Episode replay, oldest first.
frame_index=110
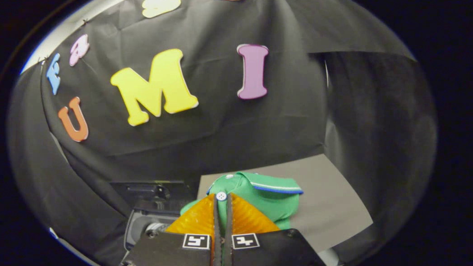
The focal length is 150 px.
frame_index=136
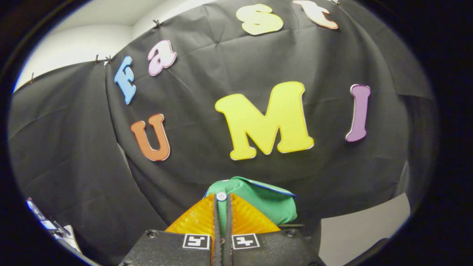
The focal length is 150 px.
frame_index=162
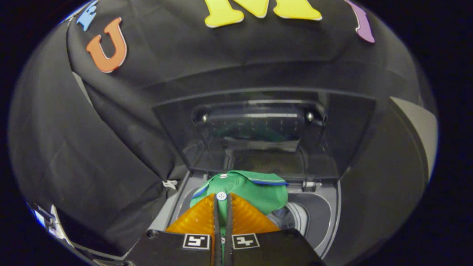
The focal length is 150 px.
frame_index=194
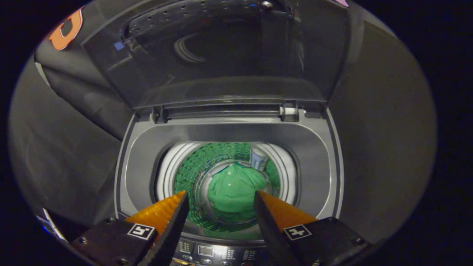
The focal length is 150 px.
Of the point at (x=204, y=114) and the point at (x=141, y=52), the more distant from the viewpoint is the point at (x=204, y=114).
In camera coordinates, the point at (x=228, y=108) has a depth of 20.6 cm.
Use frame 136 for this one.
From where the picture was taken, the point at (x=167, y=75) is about 61.3 cm away.
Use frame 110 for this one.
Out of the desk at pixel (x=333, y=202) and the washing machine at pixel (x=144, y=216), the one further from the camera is the washing machine.
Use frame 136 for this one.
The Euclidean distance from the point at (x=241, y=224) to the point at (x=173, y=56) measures 77.0 cm.
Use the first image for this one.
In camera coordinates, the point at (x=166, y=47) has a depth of 44.2 cm.
